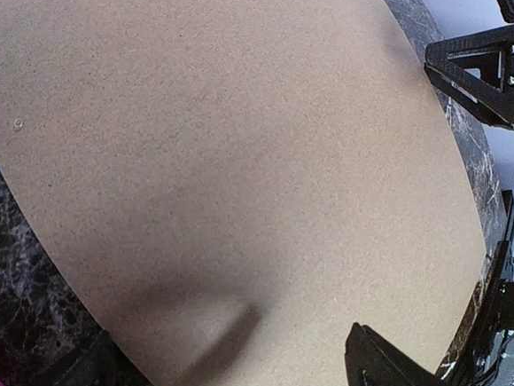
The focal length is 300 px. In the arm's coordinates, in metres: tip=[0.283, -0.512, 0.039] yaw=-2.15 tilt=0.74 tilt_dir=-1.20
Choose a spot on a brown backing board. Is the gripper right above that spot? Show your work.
Brown backing board: at (230, 164)
Going straight down, the gripper lands at: (207, 333)
Error right in the picture ≈ 0.011 m
Error up in the picture ≈ 0.068 m
Picture right, in the arm's axes = (cos(yaw), sin(yaw)) = (cos(-2.15), sin(-2.15)) = (-0.547, -0.837)
Picture up, in the arm's axes = (-sin(yaw), cos(yaw)) = (0.837, -0.547)
Move = error right * picture right + error up * picture up = 0.011 * (-0.547, -0.837) + 0.068 * (0.837, -0.547) = (0.051, -0.046) m
Goal = tip + move = (0.283, -0.512) + (0.051, -0.046) = (0.334, -0.558) m
Length of the move = sqrt(0.051^2 + (-0.046)^2) = 0.069 m
Lined up (within 0.02 m)? 0.069 >= 0.02, so no
